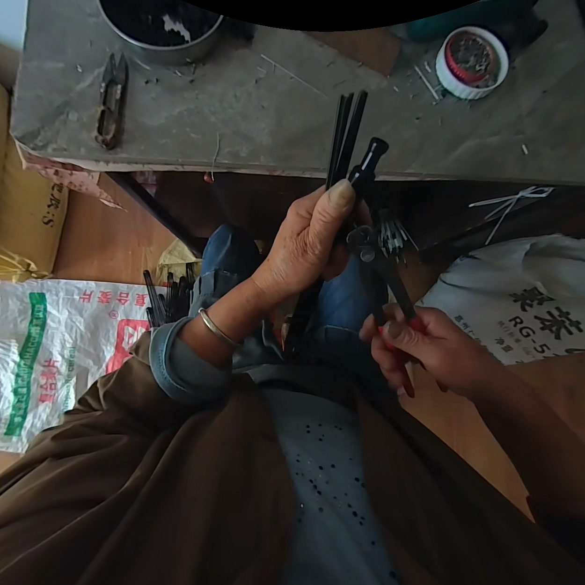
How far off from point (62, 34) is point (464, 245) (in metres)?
1.13

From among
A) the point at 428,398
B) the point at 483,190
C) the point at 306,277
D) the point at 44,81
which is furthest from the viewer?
the point at 483,190

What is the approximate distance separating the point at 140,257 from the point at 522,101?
1.16 metres

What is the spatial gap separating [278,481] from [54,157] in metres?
0.41

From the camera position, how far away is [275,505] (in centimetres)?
16.8

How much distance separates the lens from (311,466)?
0.21 m

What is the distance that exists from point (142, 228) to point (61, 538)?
3.802ft

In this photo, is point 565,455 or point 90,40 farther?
point 90,40

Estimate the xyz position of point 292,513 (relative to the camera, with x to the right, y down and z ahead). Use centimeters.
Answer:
(0.0, 13.9, 16.7)

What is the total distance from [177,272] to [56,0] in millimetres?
801

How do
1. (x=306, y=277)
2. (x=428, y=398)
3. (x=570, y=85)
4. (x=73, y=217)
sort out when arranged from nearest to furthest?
(x=306, y=277) < (x=570, y=85) < (x=428, y=398) < (x=73, y=217)

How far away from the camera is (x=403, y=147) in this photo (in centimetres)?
34.3

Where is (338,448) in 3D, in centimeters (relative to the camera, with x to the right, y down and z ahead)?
(4.2, 14.2, 24.2)

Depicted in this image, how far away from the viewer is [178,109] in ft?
1.05

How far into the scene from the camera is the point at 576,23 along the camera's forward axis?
393 mm

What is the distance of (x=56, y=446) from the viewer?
18.1cm

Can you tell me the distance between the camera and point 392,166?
33.7cm

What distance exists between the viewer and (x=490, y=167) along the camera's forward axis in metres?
0.35

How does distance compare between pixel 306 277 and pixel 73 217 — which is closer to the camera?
pixel 306 277

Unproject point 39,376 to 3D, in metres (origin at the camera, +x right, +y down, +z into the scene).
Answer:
(-0.918, 0.303, 0.965)

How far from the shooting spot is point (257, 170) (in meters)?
0.34

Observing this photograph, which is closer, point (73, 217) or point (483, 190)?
point (483, 190)

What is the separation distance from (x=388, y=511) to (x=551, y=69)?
1.921ft
